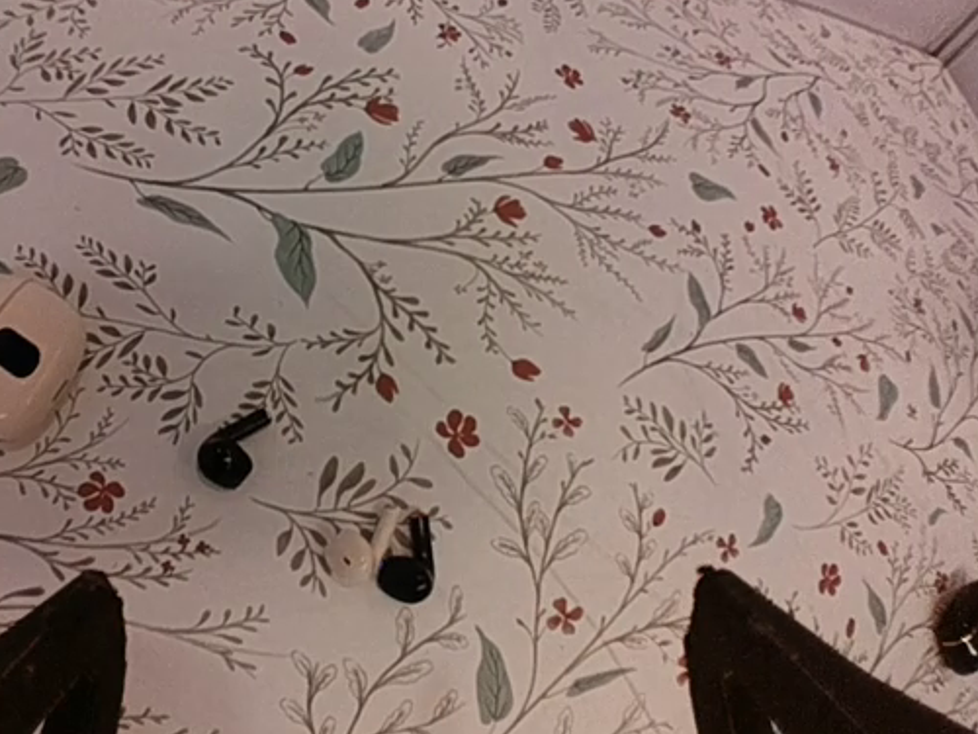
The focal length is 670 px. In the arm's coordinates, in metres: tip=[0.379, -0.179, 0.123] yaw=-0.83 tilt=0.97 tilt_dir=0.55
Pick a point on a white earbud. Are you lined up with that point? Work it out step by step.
White earbud: at (353, 556)
Spot straight below the gripper: (308, 611)
Error right in the picture: about 0.013 m
Error up in the picture: about 0.018 m
Picture right, in the arm's axes = (cos(yaw), sin(yaw)) = (cos(-0.83), sin(-0.83)) = (0.675, -0.738)
Picture up, in the arm's axes = (-sin(yaw), cos(yaw)) = (0.738, 0.675)
Move = error right * picture right + error up * picture up = 0.013 * (0.675, -0.738) + 0.018 * (0.738, 0.675) = (0.022, 0.003) m
Target = tip + move = (0.379, -0.179) + (0.022, 0.003) = (0.401, -0.176) m
Distance to move = sqrt(0.022^2 + 0.003^2) = 0.022 m
Lined up (within 0.02 m)? 0.022 >= 0.02, so no
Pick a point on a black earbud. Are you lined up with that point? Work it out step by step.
Black earbud: at (225, 464)
Spot straight below the gripper: (308, 611)
Error right in the picture: about -0.030 m
Error up in the picture: about 0.046 m
Picture right, in the arm's axes = (cos(yaw), sin(yaw)) = (cos(-0.83), sin(-0.83)) = (0.675, -0.738)
Picture up, in the arm's axes = (-sin(yaw), cos(yaw)) = (0.738, 0.675)
Move = error right * picture right + error up * picture up = -0.030 * (0.675, -0.738) + 0.046 * (0.738, 0.675) = (0.014, 0.053) m
Target = tip + move = (0.379, -0.179) + (0.014, 0.053) = (0.393, -0.126) m
Distance to move = sqrt(0.014^2 + 0.053^2) = 0.055 m
Lined up (within 0.02 m)? 0.055 >= 0.02, so no
